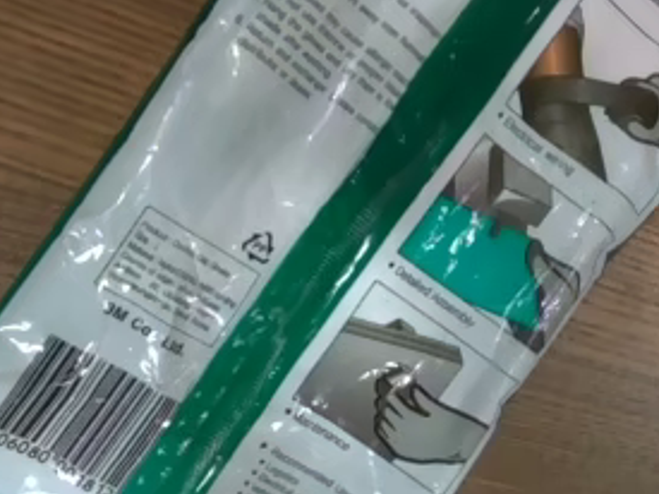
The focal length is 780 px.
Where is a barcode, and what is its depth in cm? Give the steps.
Position in the image: (85, 411)
Edges: (19, 378), (145, 453)
Apparent span = √((145 - 19)² + (453 - 378)²) = 147 px
Actual span ≈ 3.6 cm
Depth = focal length · actual span / apparent span = 780 · 3.6 / 147 = 19.1 cm
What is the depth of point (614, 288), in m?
0.234
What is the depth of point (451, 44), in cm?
19.6
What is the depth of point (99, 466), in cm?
19.5
